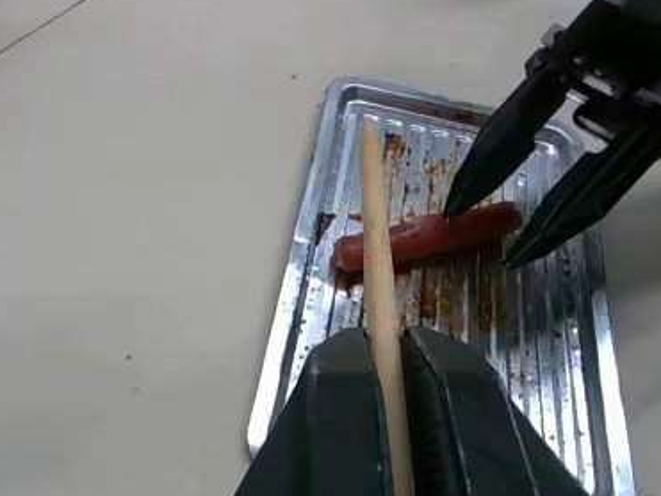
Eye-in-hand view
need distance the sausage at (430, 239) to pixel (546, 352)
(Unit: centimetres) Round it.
roughly 7cm
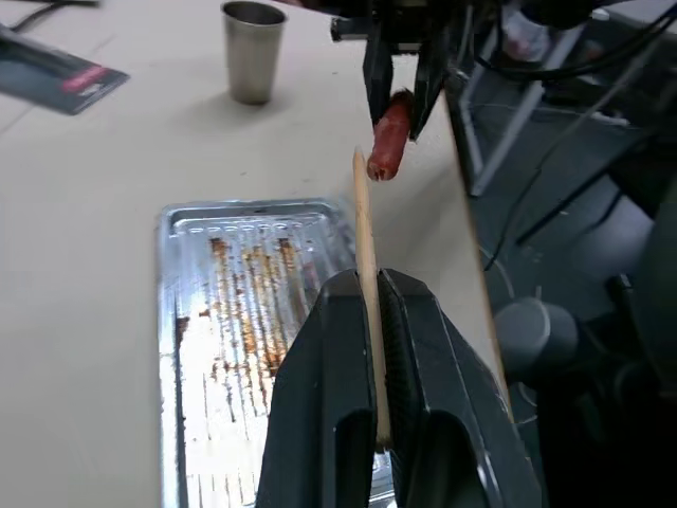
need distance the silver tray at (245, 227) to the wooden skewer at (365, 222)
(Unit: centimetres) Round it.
roughly 21cm
